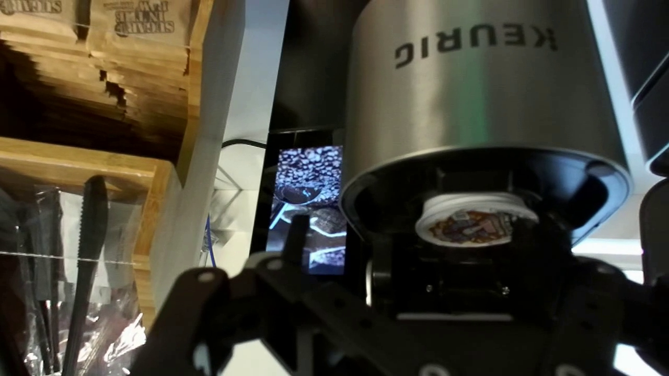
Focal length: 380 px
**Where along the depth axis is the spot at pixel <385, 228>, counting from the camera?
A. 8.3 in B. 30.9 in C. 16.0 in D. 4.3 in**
A. 8.3 in

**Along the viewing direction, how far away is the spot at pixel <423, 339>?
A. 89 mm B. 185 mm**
A. 89 mm

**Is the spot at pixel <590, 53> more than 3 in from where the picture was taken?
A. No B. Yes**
B. Yes

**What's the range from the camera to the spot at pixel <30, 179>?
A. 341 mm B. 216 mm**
B. 216 mm

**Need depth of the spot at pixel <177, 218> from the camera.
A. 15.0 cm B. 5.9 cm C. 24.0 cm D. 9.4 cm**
C. 24.0 cm

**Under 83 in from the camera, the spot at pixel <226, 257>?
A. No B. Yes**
B. Yes

